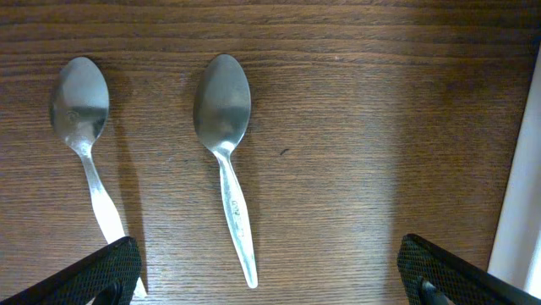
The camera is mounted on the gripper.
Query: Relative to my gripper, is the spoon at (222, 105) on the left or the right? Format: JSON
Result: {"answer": "left"}
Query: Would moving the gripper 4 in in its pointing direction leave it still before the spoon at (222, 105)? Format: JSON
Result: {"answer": false}
